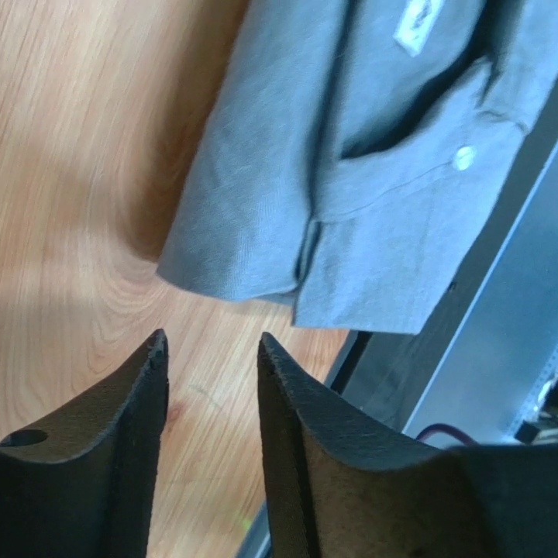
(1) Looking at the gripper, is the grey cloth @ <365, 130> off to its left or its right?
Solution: right
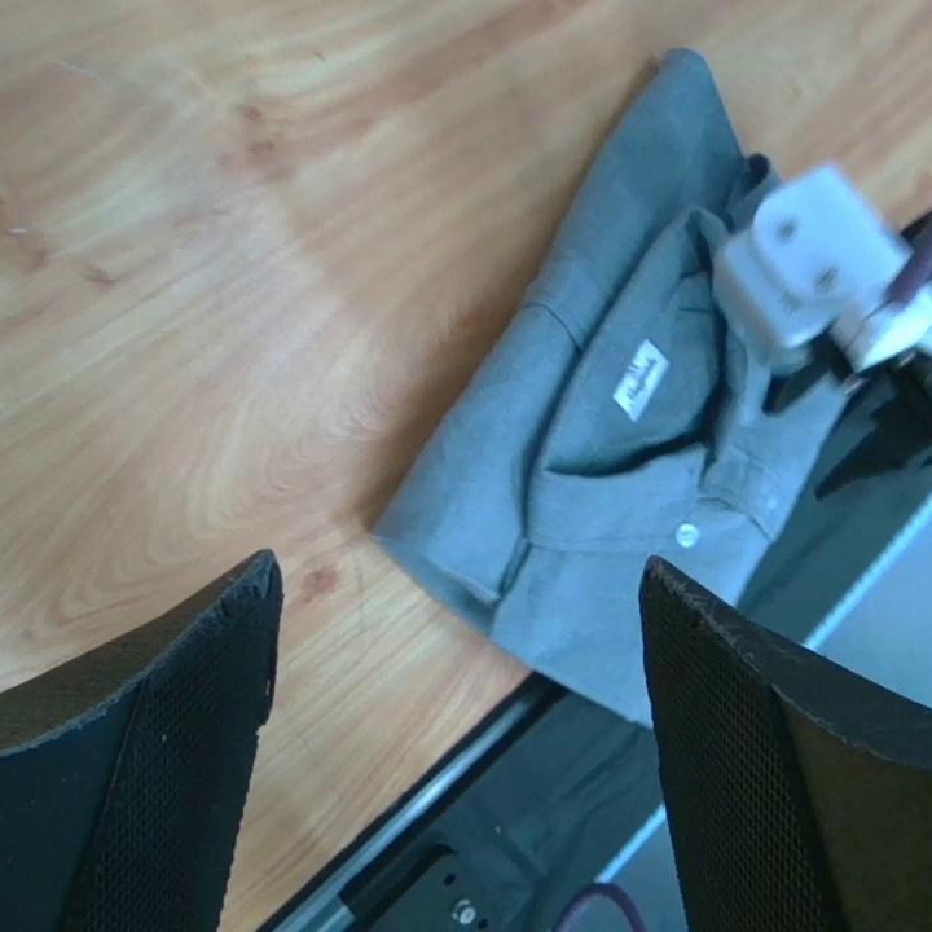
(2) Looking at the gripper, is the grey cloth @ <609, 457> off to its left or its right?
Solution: right
